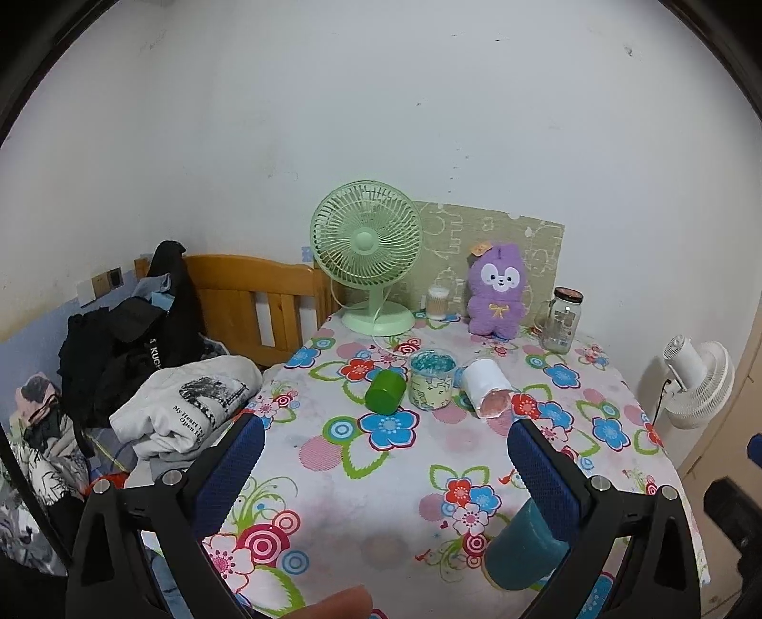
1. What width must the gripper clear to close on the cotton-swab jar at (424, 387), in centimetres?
Roughly 6.3 centimetres
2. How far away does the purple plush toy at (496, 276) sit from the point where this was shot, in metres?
Roughly 0.633 metres
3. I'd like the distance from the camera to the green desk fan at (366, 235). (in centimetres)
Roughly 51.5 centimetres
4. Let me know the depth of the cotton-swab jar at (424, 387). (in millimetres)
Roughly 415 millimetres
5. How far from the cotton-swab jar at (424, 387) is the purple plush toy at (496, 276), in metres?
Roughly 0.363 metres
